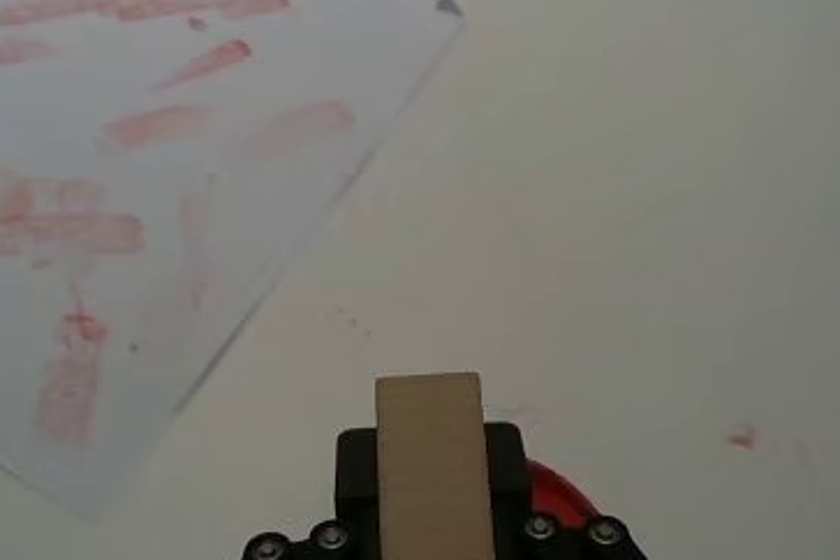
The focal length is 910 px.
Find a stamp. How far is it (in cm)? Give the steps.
Pixel: (438, 507)
Edges: (379, 510), (490, 505)
Span in pixels = √((490 − 379)² + (510 − 505)²) = 111 px
Actual span ≈ 1.7 cm
Depth = focal length × actual span ÷ span in pixels = 910 × 1.7 ÷ 111 = 13.9 cm
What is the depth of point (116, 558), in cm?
20.8
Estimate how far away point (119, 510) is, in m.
0.215
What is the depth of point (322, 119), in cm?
29.2
